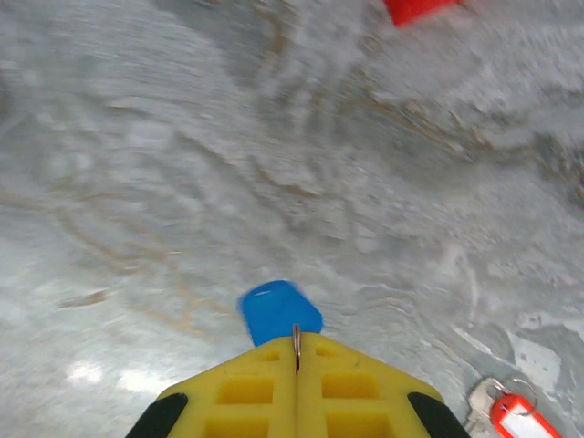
- what is distance of the surface at (131, 277) to the camera
Use metres.
- 0.183 meters
- What is the true 3D distance from the surface at (182, 75) to the surface at (130, 130) in metres?
- 0.039 meters
- For this image, determine the depth of the surface at (340, 395). Use metres.
- 0.073 meters
- Need depth of the surface at (31, 94) from the camera. Use metres.
- 0.185 meters
- Depth to the surface at (130, 130), please. Use metres.
- 0.185 meters
- What's the distance from my viewpoint to the surface at (530, 292) in metres?
- 0.185 meters
- What depth does the camera see the surface at (224, 265) at in metres?
- 0.184 meters
